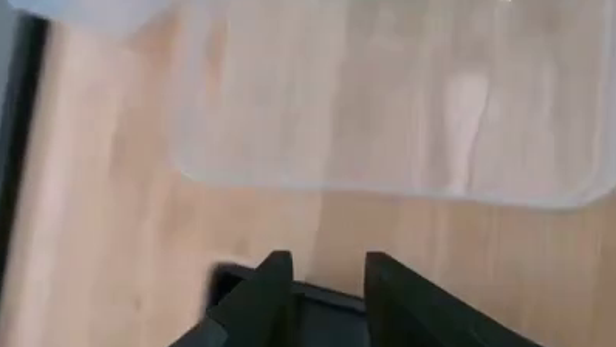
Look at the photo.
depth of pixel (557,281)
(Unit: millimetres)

231 millimetres

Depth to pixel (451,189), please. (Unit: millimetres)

260 millimetres

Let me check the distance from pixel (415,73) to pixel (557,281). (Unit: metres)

0.127 metres

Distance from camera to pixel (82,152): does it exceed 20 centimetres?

yes

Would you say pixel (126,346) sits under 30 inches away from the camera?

yes

